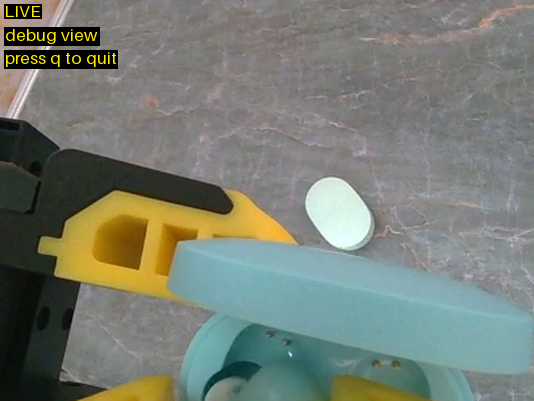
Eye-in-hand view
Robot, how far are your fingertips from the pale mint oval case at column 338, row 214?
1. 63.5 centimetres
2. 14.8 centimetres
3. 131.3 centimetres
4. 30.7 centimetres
4.
